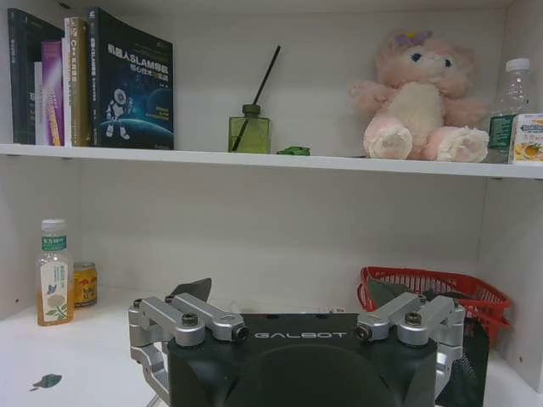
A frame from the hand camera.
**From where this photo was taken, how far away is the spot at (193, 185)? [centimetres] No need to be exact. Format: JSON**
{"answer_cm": 80}

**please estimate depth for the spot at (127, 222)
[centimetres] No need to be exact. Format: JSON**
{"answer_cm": 84}

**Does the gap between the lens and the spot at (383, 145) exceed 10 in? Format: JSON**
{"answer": true}

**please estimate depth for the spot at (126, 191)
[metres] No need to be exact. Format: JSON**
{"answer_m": 0.83}

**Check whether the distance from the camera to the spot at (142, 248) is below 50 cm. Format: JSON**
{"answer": false}

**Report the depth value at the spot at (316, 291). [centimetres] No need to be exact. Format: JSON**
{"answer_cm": 78}

